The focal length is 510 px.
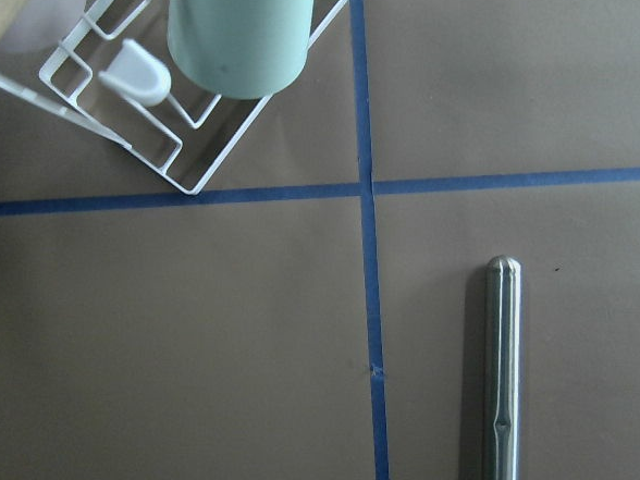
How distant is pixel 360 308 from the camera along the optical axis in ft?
1.200

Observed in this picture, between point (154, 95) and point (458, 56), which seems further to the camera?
point (458, 56)

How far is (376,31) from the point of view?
1.183 feet

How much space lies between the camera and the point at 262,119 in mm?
360

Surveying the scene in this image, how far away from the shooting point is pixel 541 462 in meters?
0.373

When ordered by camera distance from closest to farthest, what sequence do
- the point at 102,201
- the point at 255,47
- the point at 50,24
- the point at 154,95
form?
1. the point at 154,95
2. the point at 255,47
3. the point at 50,24
4. the point at 102,201

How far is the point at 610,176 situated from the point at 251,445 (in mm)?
326

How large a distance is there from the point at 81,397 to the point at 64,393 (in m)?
0.012

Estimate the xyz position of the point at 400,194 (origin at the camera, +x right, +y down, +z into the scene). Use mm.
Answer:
(57, -33, 365)

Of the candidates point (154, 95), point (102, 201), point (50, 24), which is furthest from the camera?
point (102, 201)

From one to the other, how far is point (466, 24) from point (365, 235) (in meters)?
0.167

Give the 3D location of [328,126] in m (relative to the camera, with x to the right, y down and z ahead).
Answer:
(0.006, -0.080, 0.361)

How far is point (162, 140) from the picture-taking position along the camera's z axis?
35.5 cm

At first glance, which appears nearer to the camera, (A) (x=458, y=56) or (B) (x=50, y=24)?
(B) (x=50, y=24)

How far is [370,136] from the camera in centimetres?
36.3

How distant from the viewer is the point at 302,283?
1.193ft

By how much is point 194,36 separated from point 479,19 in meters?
0.221

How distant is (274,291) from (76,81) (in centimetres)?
20.0

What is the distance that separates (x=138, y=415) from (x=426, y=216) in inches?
9.90

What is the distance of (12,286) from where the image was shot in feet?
1.169

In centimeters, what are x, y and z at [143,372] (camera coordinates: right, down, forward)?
(-12.7, 9.5, 36.1)

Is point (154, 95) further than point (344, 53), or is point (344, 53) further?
point (344, 53)

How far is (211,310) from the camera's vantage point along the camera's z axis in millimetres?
362
